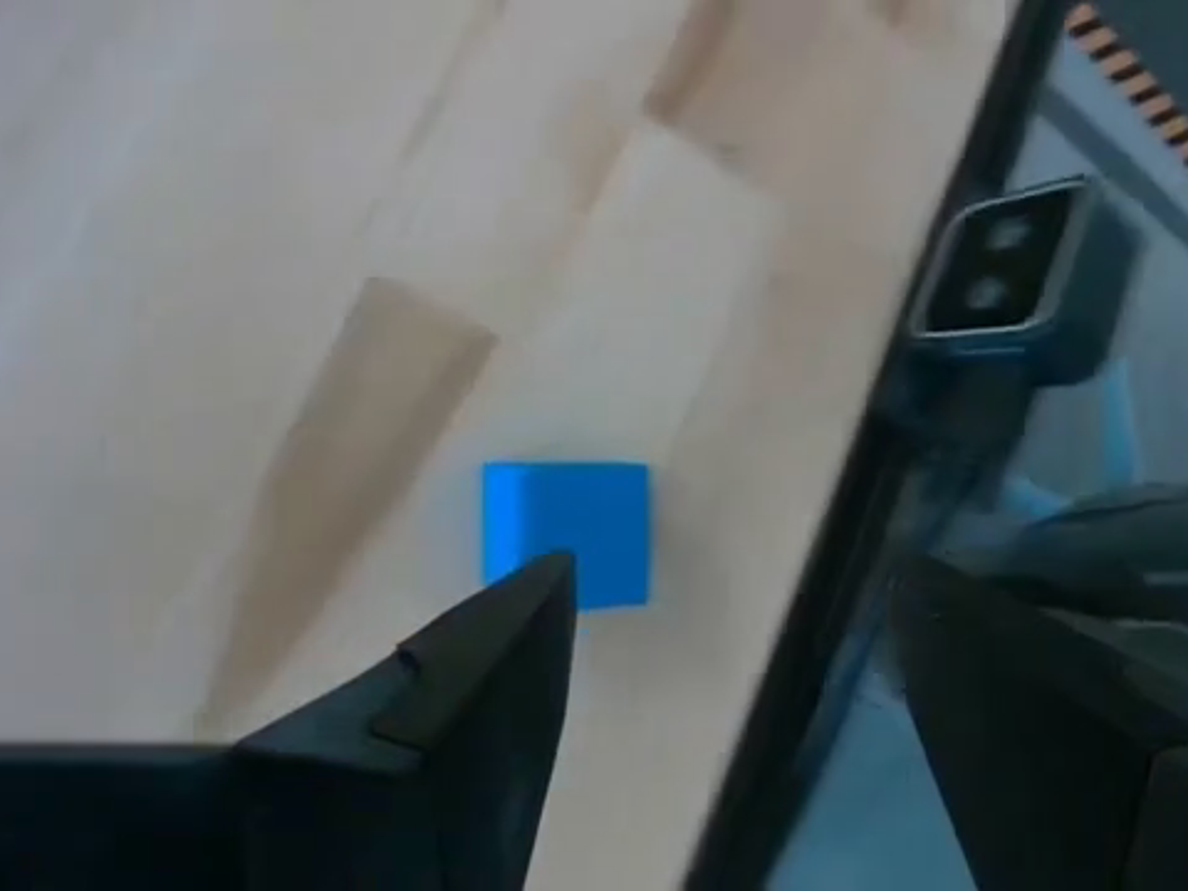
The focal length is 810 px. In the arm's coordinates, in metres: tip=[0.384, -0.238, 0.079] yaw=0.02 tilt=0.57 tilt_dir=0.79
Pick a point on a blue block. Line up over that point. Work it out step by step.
Blue block: pixel (560, 506)
Going straight down, the gripper lands at: (599, 556)
Error right in the picture ≈ -0.009 m
Error up in the picture ≈ 0.011 m
Picture right, in the arm's axes = (cos(yaw), sin(yaw)) = (cos(0.02), sin(0.02)) = (1.000, 0.020)
Picture up, in the arm's axes = (-sin(yaw), cos(yaw)) = (-0.020, 1.000)
Move = error right · picture right + error up · picture up = -0.009 · (1.000, 0.020) + 0.011 · (-0.020, 1.000) = (-0.009, 0.011) m
Goal = tip + move = (0.384, -0.238) + (-0.009, 0.011) = (0.375, -0.227) m
Distance to move = √((-0.009)² + 0.011²) = 0.014 m
Lined up already (within 0.02 m)? 0.014 < 0.02, so yes
